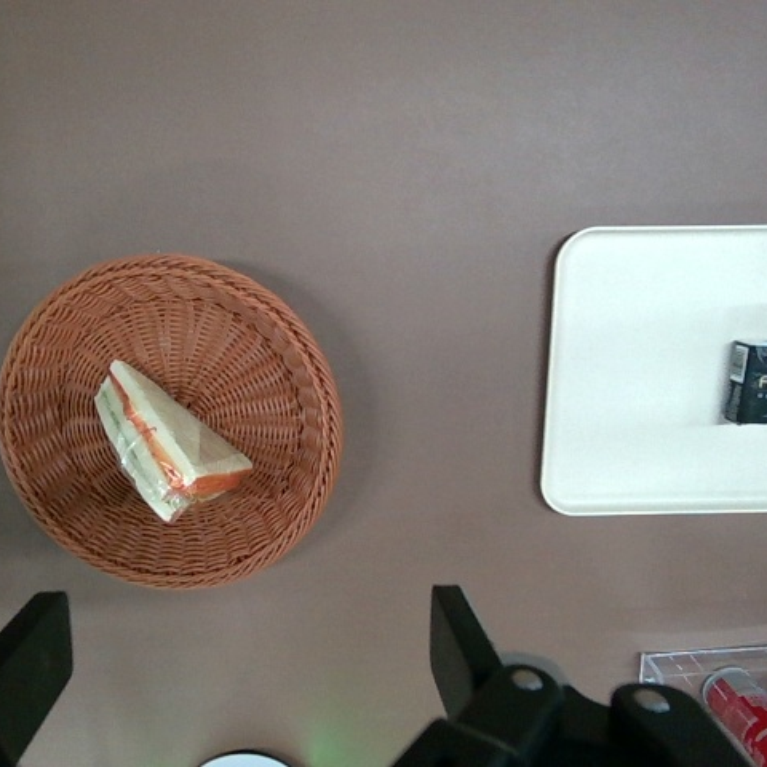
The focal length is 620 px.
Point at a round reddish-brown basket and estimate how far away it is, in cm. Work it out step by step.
Pixel: (250, 320)
Endpoints: (168, 256), (168, 587)
Span in the image = 587 - 256 = 331 px
Actual span ≈ 28.9 cm
Depth = focal length × actual span / span in the image = 620 × 28.9 / 331 = 54.1 cm
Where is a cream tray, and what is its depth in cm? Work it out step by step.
Pixel: (647, 401)
Endpoints: (689, 226), (689, 513)
Span in the image = 513 - 226 = 287 px
Actual span ≈ 26.6 cm
Depth = focal length × actual span / span in the image = 620 × 26.6 / 287 = 57.5 cm
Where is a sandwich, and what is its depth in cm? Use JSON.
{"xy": [165, 446], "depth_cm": 47.2}
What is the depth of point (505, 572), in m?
0.606
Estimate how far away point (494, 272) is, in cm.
53.8
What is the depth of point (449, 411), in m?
0.568
